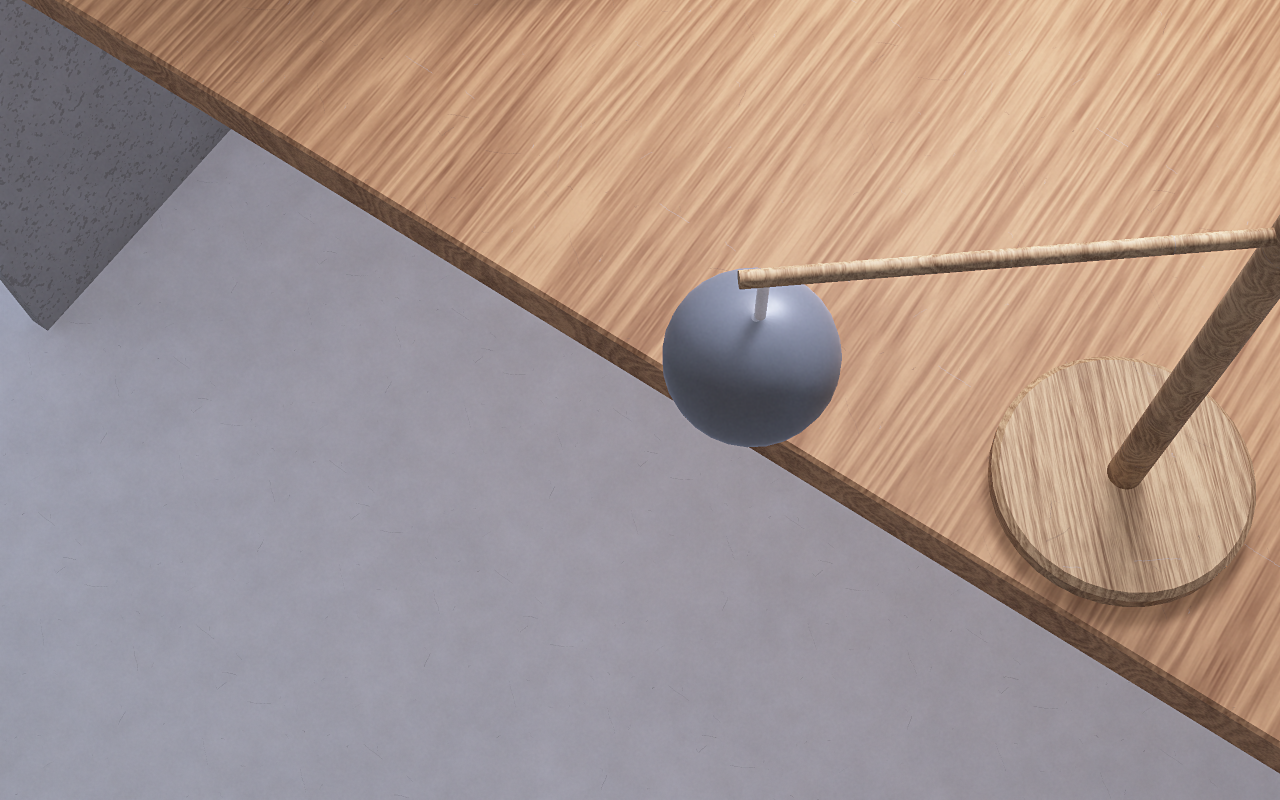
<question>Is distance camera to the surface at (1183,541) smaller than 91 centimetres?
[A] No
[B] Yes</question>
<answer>B</answer>
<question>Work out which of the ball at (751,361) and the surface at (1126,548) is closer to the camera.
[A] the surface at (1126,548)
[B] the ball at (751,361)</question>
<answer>B</answer>
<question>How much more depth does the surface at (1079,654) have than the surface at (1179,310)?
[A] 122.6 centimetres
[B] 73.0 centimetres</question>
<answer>B</answer>
